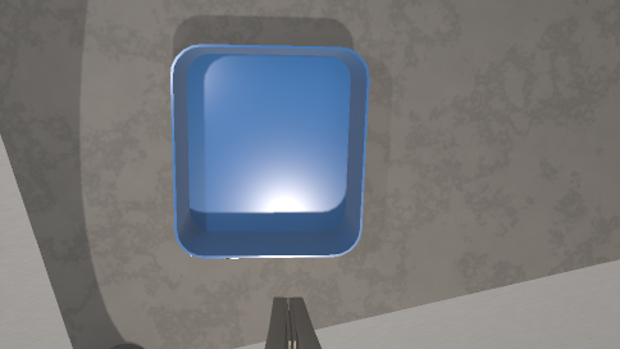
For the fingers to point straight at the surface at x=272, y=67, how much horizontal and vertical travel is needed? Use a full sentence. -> Centering the claw on the surface at x=272, y=67 means moving it 0.1 centimetres left and 10.7 centimetres up.
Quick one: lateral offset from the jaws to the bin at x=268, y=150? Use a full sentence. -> Measured left/right from the fingertips, the bin at x=268, y=150 sits 0.6 centimetres left.
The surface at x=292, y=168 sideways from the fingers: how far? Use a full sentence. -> The horizontal offset in the image from the tool tip to the surface at x=292, y=168 is 2.7 centimetres right.
